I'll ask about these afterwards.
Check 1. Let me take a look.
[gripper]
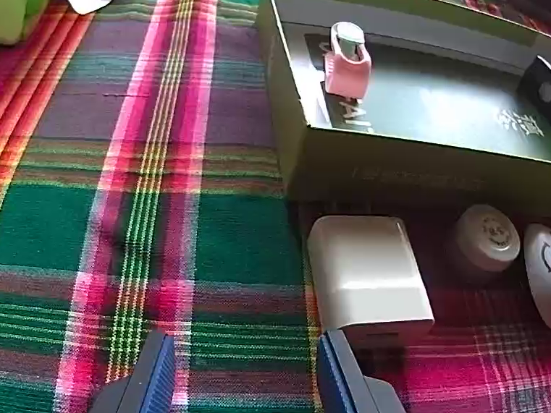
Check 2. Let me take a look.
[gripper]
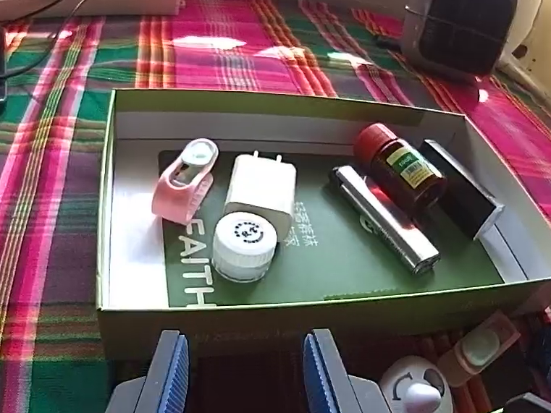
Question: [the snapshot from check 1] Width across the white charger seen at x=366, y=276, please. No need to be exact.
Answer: Approximately 0.03 m.

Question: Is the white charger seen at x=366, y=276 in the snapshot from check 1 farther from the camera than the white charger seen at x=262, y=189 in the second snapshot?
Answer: Nope.

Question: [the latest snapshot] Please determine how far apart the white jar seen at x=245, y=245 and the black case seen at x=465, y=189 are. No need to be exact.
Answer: Approximately 0.14 m.

